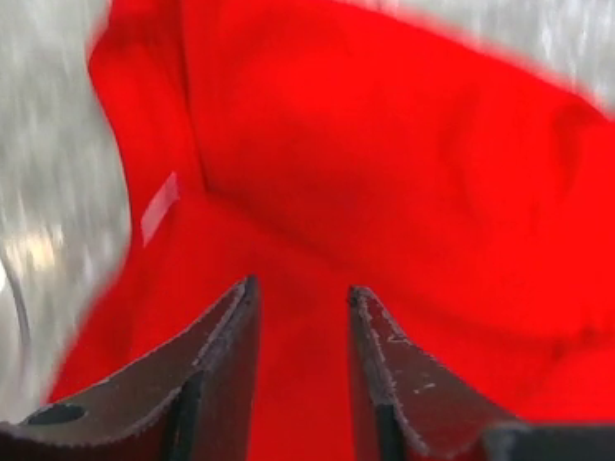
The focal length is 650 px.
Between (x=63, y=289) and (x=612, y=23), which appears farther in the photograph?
(x=612, y=23)

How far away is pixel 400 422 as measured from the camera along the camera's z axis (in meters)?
0.074

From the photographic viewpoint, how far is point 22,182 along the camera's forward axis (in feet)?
0.767

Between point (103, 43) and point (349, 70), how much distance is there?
9.3 centimetres

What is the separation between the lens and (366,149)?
0.848ft

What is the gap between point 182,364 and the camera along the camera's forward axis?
9.5 centimetres

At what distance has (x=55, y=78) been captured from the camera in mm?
237

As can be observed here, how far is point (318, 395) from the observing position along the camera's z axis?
0.815 feet

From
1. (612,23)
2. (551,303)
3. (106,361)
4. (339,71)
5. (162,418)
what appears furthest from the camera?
(612,23)

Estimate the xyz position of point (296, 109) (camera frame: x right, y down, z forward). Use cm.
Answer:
(-0.4, -4.7, 25.0)

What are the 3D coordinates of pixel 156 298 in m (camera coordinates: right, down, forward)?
(-0.053, 0.024, 0.230)

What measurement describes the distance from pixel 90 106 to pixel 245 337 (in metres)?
0.151

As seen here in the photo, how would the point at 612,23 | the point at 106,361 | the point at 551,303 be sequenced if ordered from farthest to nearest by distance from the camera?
the point at 612,23, the point at 551,303, the point at 106,361

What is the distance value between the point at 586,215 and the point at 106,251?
20.4 cm

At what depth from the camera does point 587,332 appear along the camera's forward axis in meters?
0.286

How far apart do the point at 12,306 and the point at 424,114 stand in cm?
17.4

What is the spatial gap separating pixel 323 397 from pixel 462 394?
0.170 m

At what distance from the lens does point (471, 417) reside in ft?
0.248

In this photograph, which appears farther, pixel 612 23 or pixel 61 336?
pixel 612 23

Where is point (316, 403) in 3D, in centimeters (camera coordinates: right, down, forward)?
(0.4, 6.6, 24.8)

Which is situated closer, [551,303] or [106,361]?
[106,361]

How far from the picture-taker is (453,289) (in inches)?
10.57

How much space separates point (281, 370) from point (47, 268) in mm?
93
